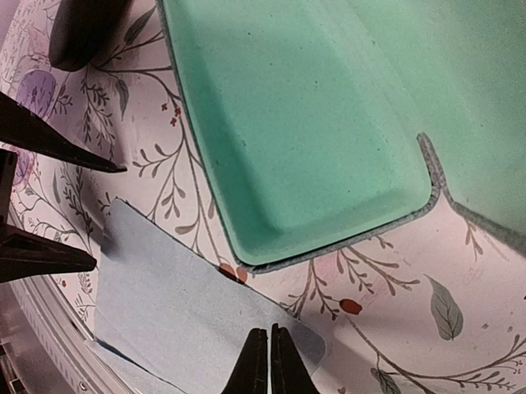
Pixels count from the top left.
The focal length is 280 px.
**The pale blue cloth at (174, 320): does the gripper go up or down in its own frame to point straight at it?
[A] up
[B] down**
B

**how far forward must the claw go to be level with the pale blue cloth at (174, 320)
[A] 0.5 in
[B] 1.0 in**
B

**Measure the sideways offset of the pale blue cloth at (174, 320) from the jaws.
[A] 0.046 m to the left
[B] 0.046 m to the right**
A

